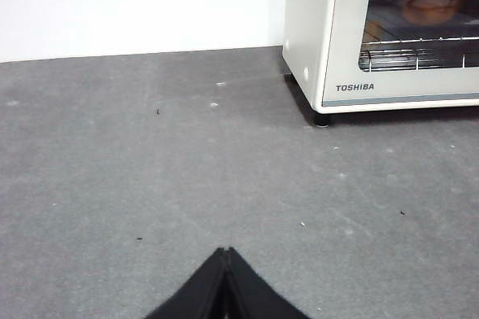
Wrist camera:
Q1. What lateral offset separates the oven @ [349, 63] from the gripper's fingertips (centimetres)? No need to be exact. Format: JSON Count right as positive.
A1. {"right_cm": 13}

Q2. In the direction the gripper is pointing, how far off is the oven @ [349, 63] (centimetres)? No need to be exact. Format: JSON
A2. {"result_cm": 29}

